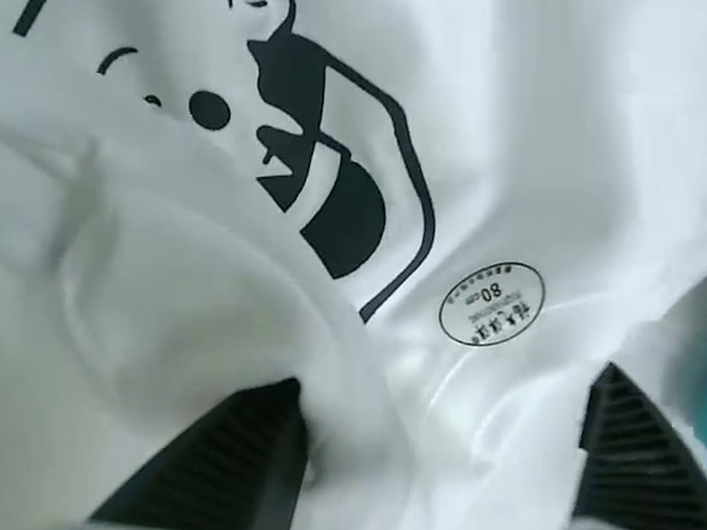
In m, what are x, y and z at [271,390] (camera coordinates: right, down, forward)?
(-0.016, 0.025, 0.116)

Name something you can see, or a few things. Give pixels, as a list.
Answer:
- white shirt [504,125]
- round label [491,302]

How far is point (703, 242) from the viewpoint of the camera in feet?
0.58

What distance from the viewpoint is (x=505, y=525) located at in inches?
7.47

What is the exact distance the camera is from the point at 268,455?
99 millimetres

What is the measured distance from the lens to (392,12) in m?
0.16

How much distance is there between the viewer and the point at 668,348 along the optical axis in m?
0.18

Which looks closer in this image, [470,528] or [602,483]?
[602,483]

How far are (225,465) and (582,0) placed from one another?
15.1 cm

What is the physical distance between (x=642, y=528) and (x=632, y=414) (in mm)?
27

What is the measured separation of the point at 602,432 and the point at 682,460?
0.041 feet

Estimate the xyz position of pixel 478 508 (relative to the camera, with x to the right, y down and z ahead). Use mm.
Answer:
(40, 79, 187)

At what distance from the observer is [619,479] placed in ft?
0.29

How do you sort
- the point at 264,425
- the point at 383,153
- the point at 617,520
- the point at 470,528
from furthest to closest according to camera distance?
the point at 470,528 > the point at 383,153 > the point at 264,425 > the point at 617,520

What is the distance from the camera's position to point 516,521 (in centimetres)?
19.0

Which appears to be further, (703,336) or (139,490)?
(703,336)

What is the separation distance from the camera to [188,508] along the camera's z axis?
0.09m

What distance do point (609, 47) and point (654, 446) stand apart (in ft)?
0.38
